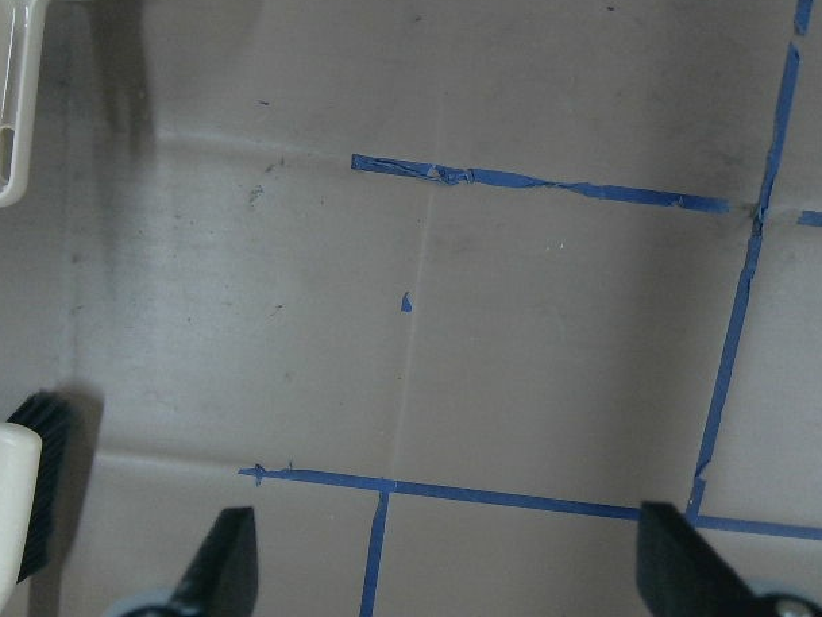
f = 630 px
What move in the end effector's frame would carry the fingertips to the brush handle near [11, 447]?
27 centimetres to the left / 8 centimetres down / 25 centimetres forward.
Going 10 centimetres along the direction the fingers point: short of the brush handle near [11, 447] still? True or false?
True.
